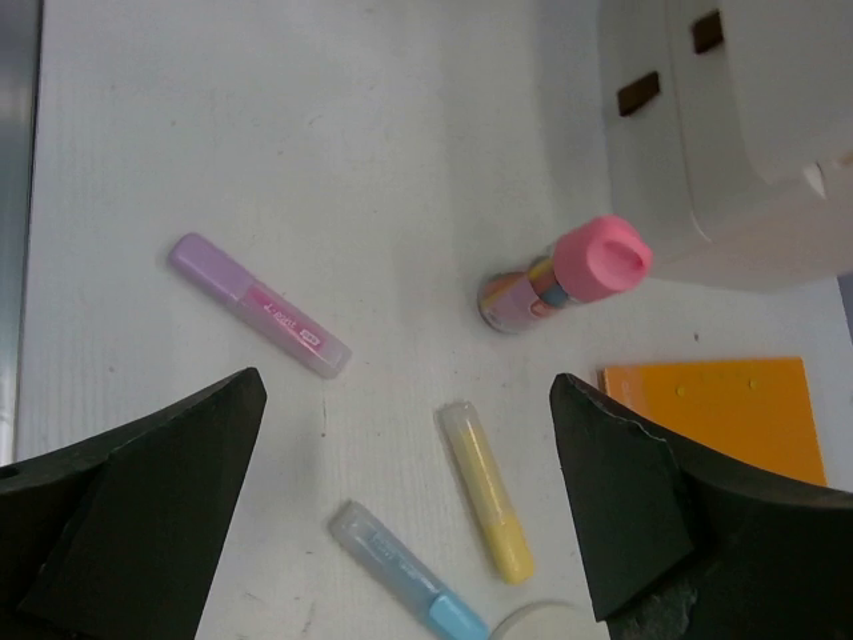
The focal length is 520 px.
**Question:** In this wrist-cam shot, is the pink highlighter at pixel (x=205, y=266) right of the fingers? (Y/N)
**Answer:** N

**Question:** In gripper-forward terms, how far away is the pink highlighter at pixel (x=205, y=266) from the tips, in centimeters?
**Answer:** About 12.7 centimeters.

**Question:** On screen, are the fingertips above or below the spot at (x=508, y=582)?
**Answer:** Above.

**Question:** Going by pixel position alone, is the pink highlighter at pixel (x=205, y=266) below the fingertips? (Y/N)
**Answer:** N.

